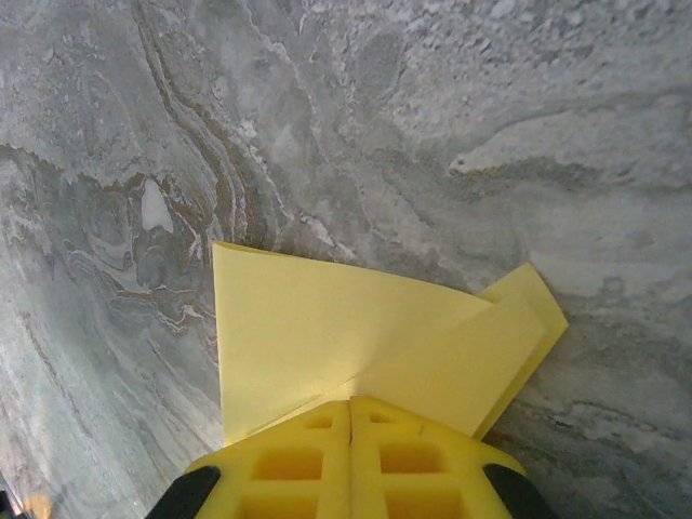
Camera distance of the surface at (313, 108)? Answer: 9.0 centimetres.
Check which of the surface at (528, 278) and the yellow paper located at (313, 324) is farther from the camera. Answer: The yellow paper located at (313, 324).
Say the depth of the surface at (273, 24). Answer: 9.3 centimetres.
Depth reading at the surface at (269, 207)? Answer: 10.4 centimetres.
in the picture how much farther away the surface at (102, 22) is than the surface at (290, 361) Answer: 4.0 centimetres.
